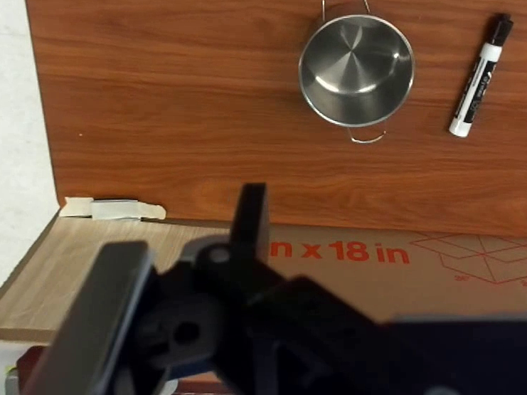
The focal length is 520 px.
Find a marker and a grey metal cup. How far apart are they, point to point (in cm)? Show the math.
Marker: pixel (474, 93), depth ~ 50.0 cm
Grey metal cup: pixel (357, 62), depth ~ 49.5 cm
Difference in the image plane ~ 11.6 cm
Depth difference = 50.0 - 49.5 = 0.5 cm
Distance = sqrt(difference in the image plane**2 + depth difference**2) = sqrt(11.6**2 + 0.5**2) = 11.6 cm
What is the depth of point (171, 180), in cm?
54.7
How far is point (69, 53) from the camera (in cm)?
48.9
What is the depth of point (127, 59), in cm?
49.2
